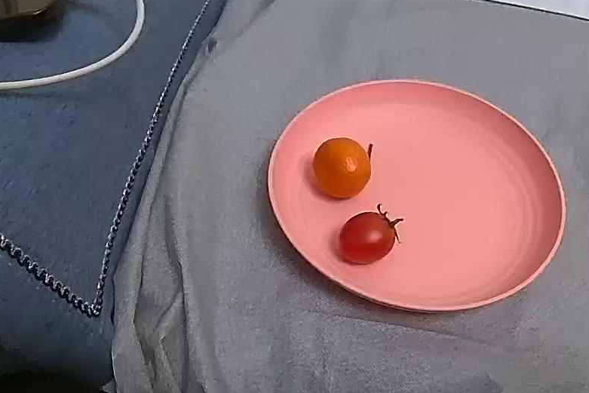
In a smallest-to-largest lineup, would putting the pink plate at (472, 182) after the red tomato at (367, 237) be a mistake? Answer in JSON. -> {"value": "no"}
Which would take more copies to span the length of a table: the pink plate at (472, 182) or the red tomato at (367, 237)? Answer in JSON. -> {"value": "the red tomato"}
